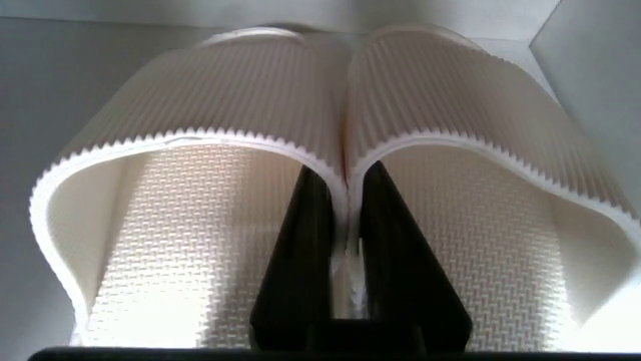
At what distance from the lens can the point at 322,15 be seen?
23.3 cm

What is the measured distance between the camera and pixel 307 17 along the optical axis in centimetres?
23.5

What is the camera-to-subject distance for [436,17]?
0.232m

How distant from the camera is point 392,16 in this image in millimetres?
232
